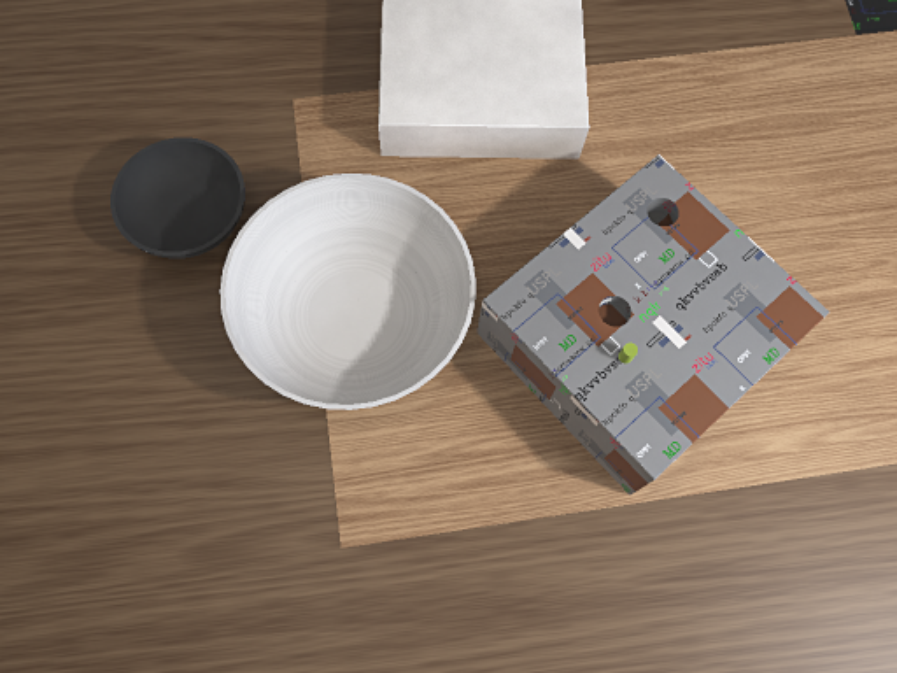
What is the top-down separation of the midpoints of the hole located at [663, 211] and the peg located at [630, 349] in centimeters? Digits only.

10.1

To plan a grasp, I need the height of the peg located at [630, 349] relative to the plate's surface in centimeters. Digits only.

1.4

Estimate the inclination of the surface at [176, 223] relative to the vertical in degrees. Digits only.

90

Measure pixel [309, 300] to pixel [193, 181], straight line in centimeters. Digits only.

12.4

